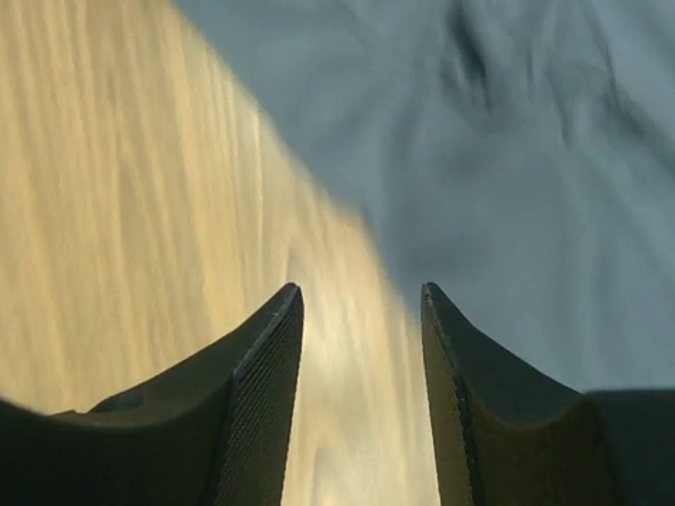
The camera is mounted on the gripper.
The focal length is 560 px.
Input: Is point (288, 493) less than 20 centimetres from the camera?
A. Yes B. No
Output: B
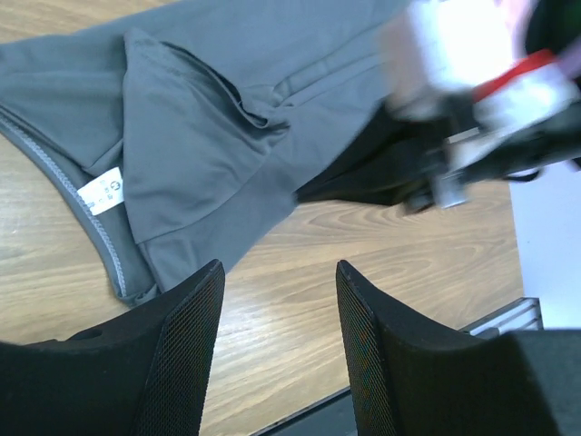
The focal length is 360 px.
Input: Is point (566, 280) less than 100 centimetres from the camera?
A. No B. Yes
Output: B
